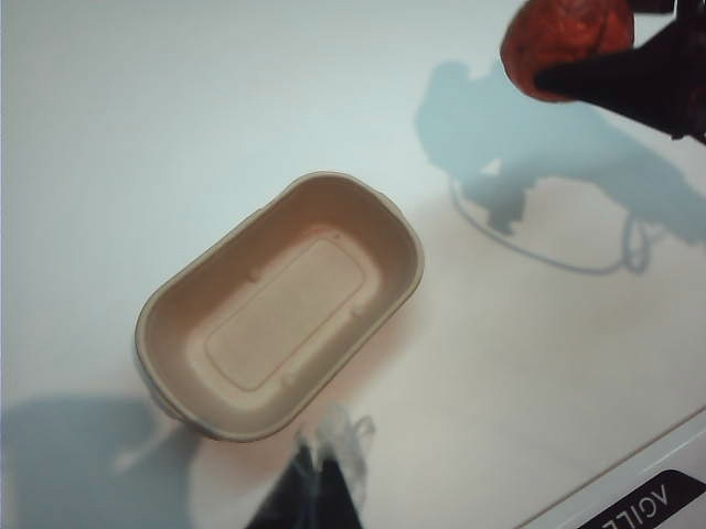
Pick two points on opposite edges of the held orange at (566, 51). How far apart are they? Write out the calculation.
Actual span ≈ 6.7 cm
Edge pixels: (500, 51), (617, 51)
Span in pixels = 617 - 500 = 117 px
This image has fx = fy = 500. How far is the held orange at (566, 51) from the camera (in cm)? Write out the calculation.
Depth = focal length · actual span / span in pixels = 500 · 6.7 / 117 = 28.6 cm
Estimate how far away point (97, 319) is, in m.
0.341
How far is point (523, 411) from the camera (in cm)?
36.9
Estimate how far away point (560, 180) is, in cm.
44.3
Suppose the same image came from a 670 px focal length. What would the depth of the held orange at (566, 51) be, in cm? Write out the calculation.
Depth = focal length · actual span / span in pixels = 670 · 6.7 / 117 = 38.4 cm
